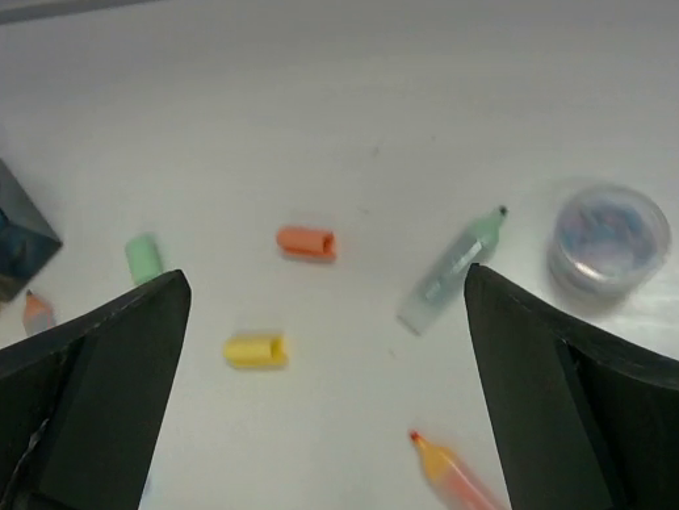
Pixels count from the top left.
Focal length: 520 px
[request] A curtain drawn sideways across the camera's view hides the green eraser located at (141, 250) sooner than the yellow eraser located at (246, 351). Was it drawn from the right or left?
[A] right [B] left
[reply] [B] left
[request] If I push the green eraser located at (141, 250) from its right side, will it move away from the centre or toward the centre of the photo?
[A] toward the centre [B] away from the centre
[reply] [B] away from the centre
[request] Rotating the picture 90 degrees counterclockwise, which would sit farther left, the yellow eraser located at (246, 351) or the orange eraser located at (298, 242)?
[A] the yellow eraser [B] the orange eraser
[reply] [B] the orange eraser
